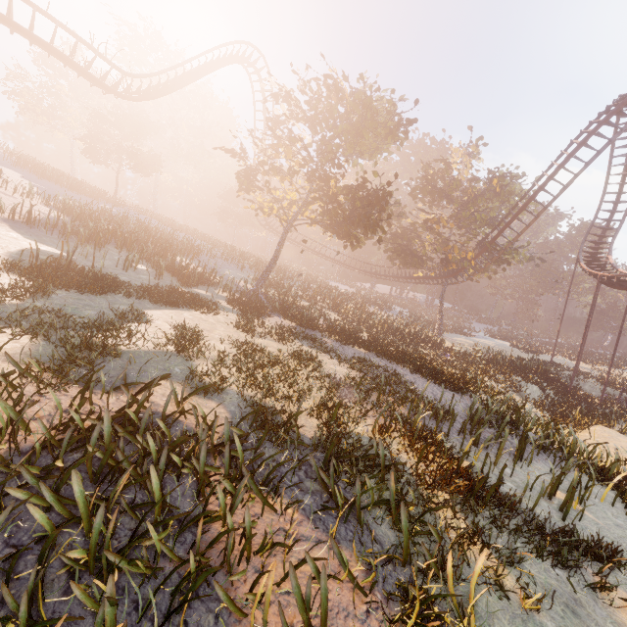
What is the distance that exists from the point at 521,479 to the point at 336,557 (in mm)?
6479

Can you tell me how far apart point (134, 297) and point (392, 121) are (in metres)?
18.3

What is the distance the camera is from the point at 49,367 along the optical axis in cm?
602

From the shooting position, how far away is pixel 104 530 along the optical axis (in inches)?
126

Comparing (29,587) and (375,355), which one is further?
(375,355)

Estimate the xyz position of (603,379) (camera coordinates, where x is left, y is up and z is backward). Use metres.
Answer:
(-26.97, -6.14, -29.11)

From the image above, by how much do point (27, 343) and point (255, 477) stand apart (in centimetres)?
589

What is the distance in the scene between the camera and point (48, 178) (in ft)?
102

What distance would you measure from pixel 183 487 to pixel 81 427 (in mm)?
1713

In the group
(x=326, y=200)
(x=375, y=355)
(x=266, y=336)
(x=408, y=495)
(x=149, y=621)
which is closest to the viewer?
(x=149, y=621)

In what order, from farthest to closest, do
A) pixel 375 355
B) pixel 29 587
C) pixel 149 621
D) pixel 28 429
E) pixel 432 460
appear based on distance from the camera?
pixel 375 355, pixel 432 460, pixel 28 429, pixel 149 621, pixel 29 587

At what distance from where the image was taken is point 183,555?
3576 mm

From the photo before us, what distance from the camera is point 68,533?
3416mm

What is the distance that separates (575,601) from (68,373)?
31.1 feet

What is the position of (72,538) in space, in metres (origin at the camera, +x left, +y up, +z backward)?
(2.57, -2.41, -3.36)

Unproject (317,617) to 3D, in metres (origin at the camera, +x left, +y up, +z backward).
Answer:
(-0.05, -3.28, -3.38)

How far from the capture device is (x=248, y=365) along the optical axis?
9.41m

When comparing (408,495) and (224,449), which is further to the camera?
(408,495)

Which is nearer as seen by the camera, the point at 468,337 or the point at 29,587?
the point at 29,587

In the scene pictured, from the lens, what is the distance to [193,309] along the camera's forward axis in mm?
13734

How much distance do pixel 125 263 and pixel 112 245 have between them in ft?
11.7

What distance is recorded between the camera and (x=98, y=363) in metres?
6.65

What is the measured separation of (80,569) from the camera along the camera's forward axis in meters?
3.12
